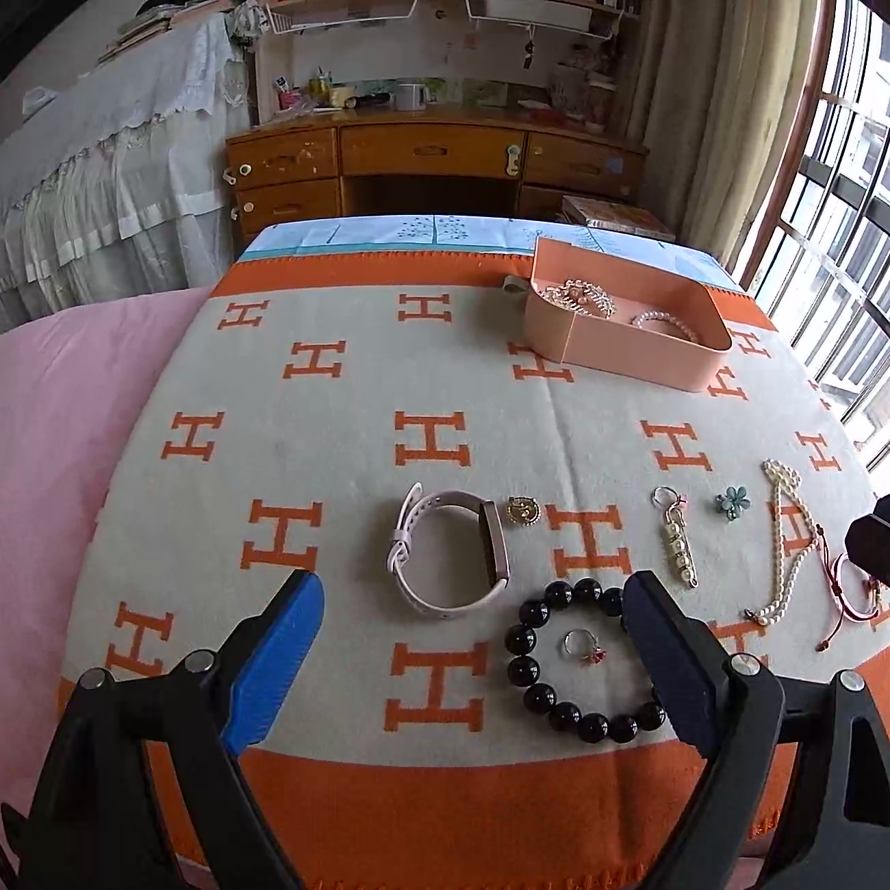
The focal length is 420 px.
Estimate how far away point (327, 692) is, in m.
0.17
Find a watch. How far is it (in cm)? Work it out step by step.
Location: (415, 505)
Edges: (391, 541), (508, 567)
Size in pixels = √((508 - 391)² + (567 - 541)²) = 120 px
Physical size ≈ 5.9 cm
Depth = focal length · physical size / size in pixels = 420 · 5.9 / 120 = 20.6 cm
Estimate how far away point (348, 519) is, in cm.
22.7
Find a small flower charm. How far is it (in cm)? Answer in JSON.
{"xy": [734, 502], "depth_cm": 23.6}
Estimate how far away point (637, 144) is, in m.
0.87
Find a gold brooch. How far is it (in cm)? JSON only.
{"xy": [525, 511], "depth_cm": 23.2}
